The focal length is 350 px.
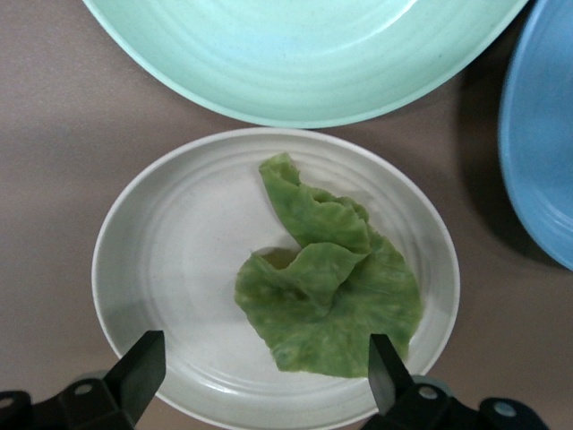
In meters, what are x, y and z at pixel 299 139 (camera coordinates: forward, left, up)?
(0.157, -0.005, 0.036)

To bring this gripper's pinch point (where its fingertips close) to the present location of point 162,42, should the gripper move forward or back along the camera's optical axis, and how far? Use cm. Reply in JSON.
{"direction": "back", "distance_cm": 1.8}

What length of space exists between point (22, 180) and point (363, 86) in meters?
0.188

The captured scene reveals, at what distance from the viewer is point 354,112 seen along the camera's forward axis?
0.150 metres

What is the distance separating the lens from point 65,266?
0.211 m

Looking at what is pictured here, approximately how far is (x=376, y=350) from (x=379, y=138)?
103 mm

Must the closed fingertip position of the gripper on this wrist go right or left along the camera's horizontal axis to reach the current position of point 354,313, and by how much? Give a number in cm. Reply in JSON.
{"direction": "right", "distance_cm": 4.9}

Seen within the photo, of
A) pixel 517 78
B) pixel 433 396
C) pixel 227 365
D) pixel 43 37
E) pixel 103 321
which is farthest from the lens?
pixel 227 365

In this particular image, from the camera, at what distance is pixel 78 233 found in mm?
202

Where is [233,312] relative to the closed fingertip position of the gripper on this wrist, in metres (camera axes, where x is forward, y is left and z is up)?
(0.052, 0.025, 0.004)

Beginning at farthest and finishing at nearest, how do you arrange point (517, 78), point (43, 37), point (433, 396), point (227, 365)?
point (227, 365)
point (43, 37)
point (517, 78)
point (433, 396)

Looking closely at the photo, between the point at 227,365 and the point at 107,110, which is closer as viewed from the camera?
the point at 107,110

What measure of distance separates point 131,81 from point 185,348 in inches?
6.32

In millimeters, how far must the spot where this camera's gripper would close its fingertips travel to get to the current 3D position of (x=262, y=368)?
78

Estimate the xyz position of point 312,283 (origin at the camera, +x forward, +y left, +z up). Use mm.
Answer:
(184, -12, -34)

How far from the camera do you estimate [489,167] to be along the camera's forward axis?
182 mm

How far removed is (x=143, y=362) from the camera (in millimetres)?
130

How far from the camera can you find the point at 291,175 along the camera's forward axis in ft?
0.572

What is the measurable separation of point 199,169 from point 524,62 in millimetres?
150

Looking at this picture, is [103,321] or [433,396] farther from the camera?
[103,321]

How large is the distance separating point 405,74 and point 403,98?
14 millimetres

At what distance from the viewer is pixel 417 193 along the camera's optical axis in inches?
6.33

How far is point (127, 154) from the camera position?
0.602 feet

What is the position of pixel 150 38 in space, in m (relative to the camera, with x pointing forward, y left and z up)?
(0.144, 0.058, 0.075)

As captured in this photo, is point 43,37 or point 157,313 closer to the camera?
point 43,37

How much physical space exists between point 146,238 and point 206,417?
0.124 m

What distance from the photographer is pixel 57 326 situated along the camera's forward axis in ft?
0.752
